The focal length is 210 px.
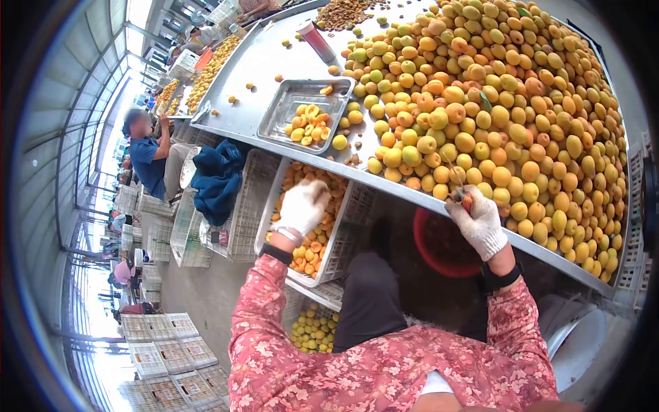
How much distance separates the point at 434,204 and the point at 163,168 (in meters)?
1.76

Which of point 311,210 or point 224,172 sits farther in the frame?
point 224,172

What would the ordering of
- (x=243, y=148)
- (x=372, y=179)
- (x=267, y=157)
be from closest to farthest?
(x=372, y=179) → (x=243, y=148) → (x=267, y=157)

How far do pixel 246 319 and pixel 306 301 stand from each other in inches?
27.37

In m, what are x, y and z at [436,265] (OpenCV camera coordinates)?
(0.283, 0.170, 0.537)

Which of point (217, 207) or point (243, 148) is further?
point (243, 148)

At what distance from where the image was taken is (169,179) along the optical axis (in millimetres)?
1228

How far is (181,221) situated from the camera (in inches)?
52.66

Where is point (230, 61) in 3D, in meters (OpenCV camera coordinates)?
(-0.788, -1.060, 1.132)

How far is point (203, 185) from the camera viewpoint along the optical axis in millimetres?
765

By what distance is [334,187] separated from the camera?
0.78 metres

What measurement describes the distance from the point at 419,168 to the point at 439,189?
0.07 m

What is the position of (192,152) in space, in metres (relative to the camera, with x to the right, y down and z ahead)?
(-1.010, -0.369, 1.170)

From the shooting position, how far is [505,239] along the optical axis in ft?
0.85

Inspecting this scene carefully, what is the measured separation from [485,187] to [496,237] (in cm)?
12.6

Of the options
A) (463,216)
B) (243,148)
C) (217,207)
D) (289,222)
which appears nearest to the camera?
(463,216)

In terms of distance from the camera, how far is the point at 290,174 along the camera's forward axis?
0.86m

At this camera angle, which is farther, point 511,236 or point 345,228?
point 345,228

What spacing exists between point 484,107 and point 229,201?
900 millimetres

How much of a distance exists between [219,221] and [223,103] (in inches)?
28.11

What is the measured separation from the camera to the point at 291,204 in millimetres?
402

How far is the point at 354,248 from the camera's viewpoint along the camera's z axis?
85.7 cm

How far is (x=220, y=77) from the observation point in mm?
1149
